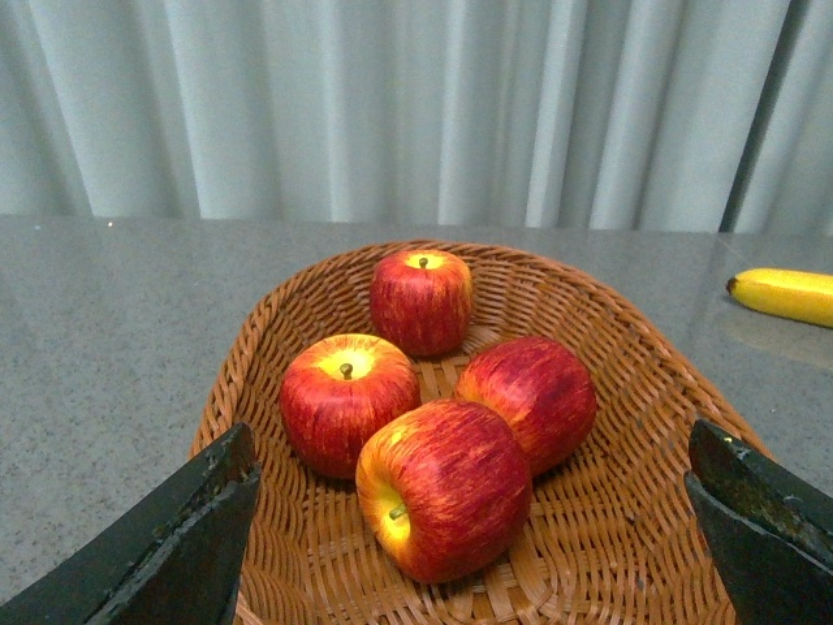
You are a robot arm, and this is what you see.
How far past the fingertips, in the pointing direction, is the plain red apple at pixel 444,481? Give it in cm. Approximately 6 cm
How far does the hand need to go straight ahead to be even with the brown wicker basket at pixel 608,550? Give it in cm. Approximately 7 cm
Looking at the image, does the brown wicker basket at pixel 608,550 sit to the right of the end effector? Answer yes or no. Yes
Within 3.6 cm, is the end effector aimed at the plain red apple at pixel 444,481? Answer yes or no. No
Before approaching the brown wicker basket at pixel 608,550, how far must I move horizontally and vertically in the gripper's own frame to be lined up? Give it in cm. Right by 8 cm / down by 14 cm
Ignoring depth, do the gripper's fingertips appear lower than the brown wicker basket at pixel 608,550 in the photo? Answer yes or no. No
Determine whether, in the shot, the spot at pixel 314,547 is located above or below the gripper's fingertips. Below
